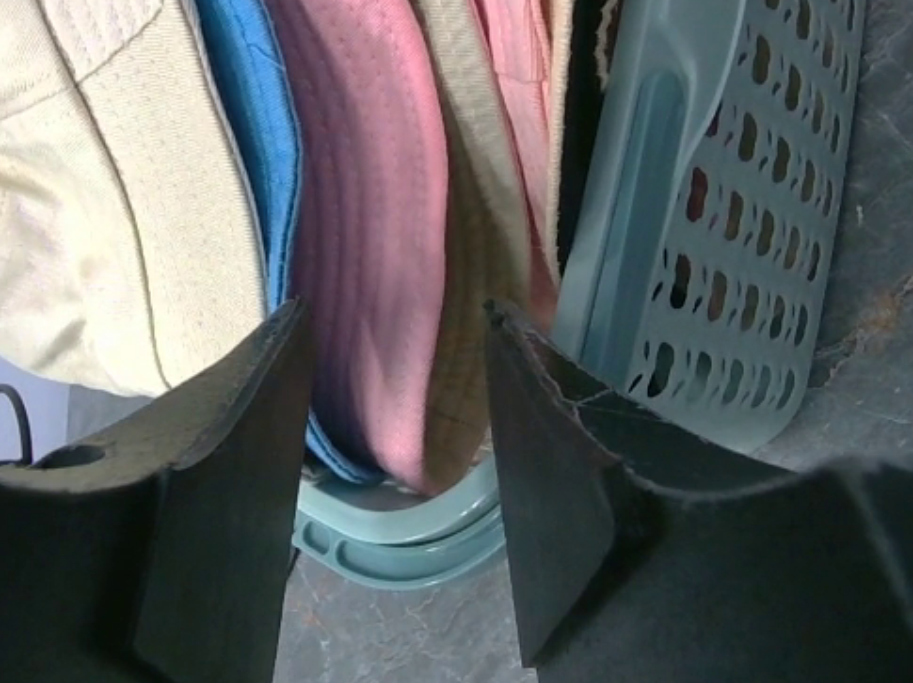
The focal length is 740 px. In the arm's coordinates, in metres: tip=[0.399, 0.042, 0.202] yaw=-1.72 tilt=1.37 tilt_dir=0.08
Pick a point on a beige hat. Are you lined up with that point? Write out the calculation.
Beige hat: at (6, 74)
Spot straight below the gripper: (423, 330)
Gap right in the image ≈ -0.066 m
Gap up in the image ≈ 0.064 m
Image right, in the arm's axes = (cos(yaw), sin(yaw)) = (cos(-1.72), sin(-1.72)) = (-0.149, -0.989)
Image up, in the arm's axes = (-sin(yaw), cos(yaw)) = (0.989, -0.149)
Move = gap right * image right + gap up * image up = -0.066 * (-0.149, -0.989) + 0.064 * (0.989, -0.149) = (0.073, 0.056) m
New position = tip + move = (0.399, 0.042) + (0.073, 0.056) = (0.472, 0.098) m
Distance to move = sqrt(0.073^2 + 0.056^2) = 0.092 m
Lined up (within 0.02 m)? 0.092 >= 0.02, so no
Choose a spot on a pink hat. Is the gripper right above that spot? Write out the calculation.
Pink hat: at (375, 181)
Spot straight below the gripper: (423, 330)
Gap right in the image ≈ 0.005 m (measured parallel to the ground, though from here the point appears left of the landing spot)
Gap up in the image ≈ 0.027 m
Image right, in the arm's axes = (cos(yaw), sin(yaw)) = (cos(-1.72), sin(-1.72)) = (-0.149, -0.989)
Image up, in the arm's axes = (-sin(yaw), cos(yaw)) = (0.989, -0.149)
Move = gap right * image right + gap up * image up = 0.005 * (-0.149, -0.989) + 0.027 * (0.989, -0.149) = (0.026, -0.009) m
New position = tip + move = (0.399, 0.042) + (0.026, -0.009) = (0.425, 0.033) m
Distance to move = sqrt(0.026^2 + (-0.009)^2) = 0.028 m
Lined up (within 0.02 m)? 0.028 >= 0.02, so no
